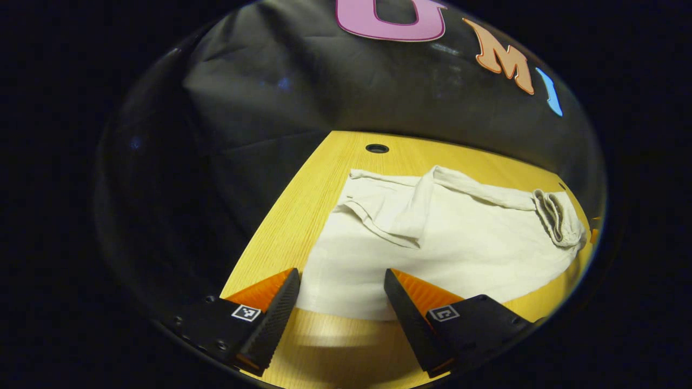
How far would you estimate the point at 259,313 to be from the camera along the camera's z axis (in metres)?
0.063

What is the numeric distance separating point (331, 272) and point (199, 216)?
0.548m

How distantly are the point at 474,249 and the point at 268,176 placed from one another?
1.860 feet

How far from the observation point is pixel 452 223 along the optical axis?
18.3 centimetres

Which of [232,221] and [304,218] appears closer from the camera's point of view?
[304,218]

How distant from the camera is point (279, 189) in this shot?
559 millimetres

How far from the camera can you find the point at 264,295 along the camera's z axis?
8.9 centimetres

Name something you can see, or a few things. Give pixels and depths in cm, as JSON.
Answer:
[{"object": "trousers", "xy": [432, 243], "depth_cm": 16.4}, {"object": "yellow wooden table", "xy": [303, 210], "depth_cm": 22.4}, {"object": "black wall", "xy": [324, 81], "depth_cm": 33.4}]

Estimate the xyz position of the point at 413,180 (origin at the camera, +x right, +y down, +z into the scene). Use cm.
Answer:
(10.8, -3.3, 26.1)

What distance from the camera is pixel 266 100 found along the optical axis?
350mm

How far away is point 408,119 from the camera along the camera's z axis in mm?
409

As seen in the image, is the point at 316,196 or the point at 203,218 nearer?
the point at 316,196

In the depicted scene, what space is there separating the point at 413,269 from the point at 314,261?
0.098m

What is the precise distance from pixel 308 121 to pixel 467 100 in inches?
18.01

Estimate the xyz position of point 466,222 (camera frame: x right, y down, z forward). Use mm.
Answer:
(155, 36, 183)

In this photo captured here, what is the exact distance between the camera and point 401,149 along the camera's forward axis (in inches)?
15.05

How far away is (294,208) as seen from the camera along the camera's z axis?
227 millimetres

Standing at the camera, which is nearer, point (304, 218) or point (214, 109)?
point (304, 218)
